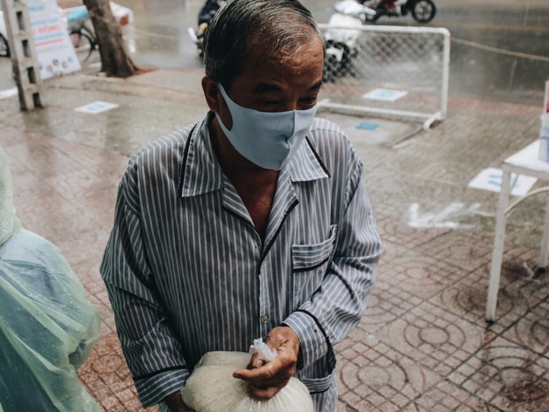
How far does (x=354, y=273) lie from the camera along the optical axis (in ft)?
5.18

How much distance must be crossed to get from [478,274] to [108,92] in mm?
6725

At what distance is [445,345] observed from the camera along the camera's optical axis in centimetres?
321

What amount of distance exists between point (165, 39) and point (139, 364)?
42.9 ft

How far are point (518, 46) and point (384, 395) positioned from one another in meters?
9.15

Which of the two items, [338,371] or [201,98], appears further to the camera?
[201,98]

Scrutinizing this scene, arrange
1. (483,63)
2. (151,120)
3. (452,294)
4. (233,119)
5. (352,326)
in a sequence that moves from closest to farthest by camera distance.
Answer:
(233,119), (352,326), (452,294), (151,120), (483,63)

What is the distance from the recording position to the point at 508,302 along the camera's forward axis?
3535 millimetres

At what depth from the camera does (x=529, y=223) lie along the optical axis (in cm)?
452

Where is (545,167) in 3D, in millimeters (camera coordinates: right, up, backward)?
(1305, 187, -3016)

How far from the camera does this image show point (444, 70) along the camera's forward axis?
6.51m

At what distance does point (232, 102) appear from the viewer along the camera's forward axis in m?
1.30

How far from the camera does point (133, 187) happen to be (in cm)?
143

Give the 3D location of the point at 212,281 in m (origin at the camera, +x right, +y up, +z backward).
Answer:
(-0.15, -0.18, -1.44)

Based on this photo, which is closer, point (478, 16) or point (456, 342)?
point (456, 342)

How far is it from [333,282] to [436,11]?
13.1 m

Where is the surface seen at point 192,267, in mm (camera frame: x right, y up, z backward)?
(-194, -143, -1440)

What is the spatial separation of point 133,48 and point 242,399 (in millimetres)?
12453

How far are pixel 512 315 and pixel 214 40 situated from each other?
2729mm

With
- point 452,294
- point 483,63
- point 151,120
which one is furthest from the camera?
point 483,63

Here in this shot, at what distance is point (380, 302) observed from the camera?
3.60 metres

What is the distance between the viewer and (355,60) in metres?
8.94

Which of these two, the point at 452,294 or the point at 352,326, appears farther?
the point at 452,294
